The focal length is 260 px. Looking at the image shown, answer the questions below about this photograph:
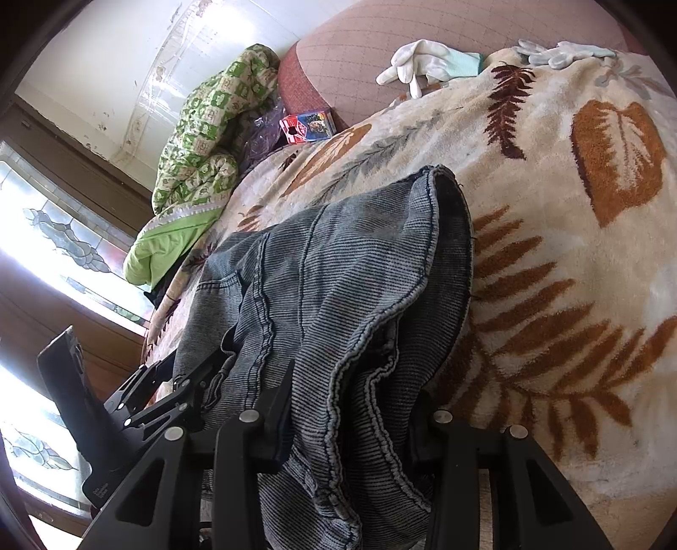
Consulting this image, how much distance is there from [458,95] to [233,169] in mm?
458

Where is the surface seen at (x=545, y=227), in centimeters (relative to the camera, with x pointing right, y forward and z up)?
(11.5, 11.0, 4.1)

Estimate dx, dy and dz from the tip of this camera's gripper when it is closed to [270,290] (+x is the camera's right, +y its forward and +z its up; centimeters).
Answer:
(-4.5, 2.4, 4.1)

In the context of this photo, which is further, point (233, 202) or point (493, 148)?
point (233, 202)

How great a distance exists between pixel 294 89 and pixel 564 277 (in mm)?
508

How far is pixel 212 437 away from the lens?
7.1cm

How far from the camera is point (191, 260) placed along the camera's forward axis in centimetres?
50.3

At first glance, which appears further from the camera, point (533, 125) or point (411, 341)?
point (533, 125)

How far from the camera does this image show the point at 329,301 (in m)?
0.10

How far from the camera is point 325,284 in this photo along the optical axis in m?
0.12

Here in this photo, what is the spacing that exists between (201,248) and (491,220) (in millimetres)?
551

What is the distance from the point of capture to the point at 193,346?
0.20 meters

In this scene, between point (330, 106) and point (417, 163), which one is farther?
point (330, 106)

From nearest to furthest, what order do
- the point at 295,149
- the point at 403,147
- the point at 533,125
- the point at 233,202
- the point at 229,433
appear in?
the point at 229,433 < the point at 533,125 < the point at 403,147 < the point at 295,149 < the point at 233,202

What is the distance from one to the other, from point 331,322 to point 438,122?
0.771 ft

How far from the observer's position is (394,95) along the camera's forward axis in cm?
31.6

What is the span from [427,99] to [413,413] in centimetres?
36.0

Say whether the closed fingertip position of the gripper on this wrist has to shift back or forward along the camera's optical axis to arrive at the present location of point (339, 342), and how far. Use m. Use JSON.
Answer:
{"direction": "back", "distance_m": 0.033}

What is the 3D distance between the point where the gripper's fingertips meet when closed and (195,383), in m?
0.12

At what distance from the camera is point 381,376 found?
0.286 ft

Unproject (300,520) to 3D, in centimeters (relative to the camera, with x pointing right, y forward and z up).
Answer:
(-1.8, 7.7, -9.1)

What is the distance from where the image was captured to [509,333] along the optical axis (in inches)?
4.13

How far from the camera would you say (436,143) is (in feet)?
0.64

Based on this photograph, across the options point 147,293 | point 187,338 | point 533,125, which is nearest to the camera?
point 533,125

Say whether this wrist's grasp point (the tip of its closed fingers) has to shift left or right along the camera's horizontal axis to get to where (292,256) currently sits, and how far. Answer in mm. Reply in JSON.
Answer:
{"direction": "left", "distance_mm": 30}

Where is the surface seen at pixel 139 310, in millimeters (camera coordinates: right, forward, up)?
(-854, 845, -49)
